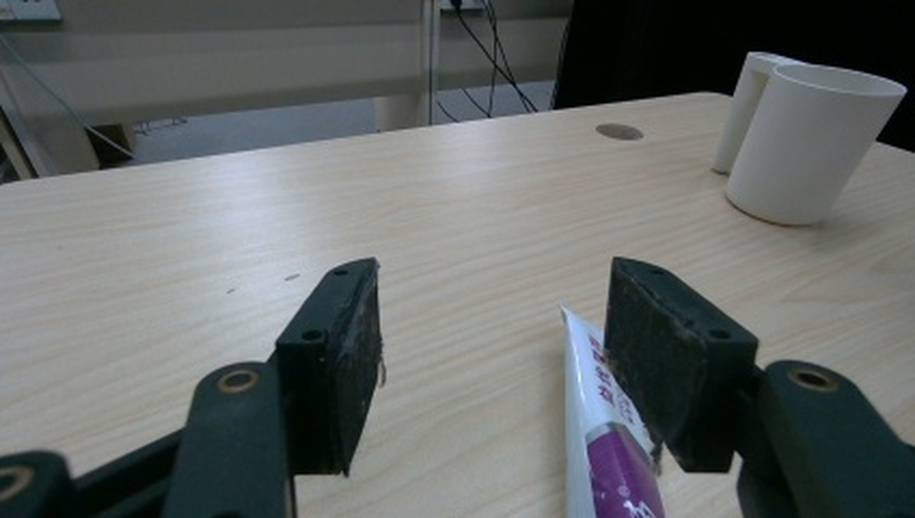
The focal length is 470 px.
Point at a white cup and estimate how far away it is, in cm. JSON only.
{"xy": [812, 111], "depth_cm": 29.6}
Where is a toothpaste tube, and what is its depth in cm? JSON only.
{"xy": [611, 484], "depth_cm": 14.5}
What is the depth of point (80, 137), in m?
1.373
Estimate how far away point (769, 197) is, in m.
0.335
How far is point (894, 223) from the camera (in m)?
0.357
